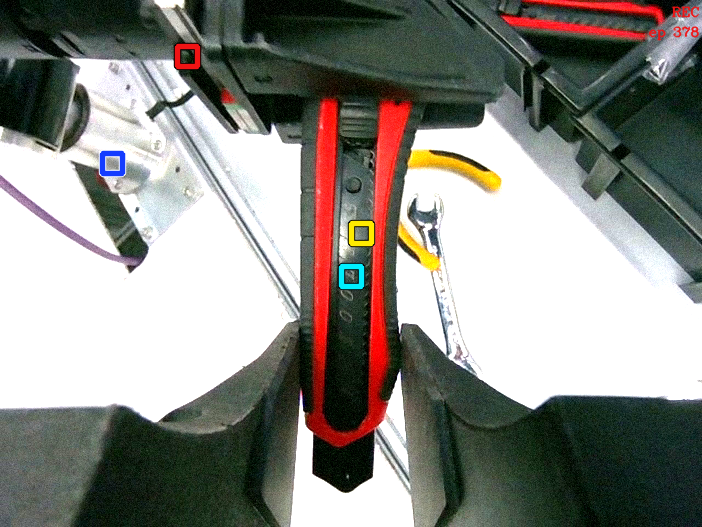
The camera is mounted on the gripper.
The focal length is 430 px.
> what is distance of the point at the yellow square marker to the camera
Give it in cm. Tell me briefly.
It's 13.2 centimetres away.
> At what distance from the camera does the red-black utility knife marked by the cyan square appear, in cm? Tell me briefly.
The depth is 13.2 centimetres.
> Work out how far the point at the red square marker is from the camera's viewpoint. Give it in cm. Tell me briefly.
Depth: 11.9 centimetres.
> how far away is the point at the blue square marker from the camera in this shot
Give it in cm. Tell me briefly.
Somewhere near 39.1 centimetres.
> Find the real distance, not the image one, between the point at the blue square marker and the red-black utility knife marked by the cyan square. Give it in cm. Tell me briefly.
Around 35.5 centimetres.
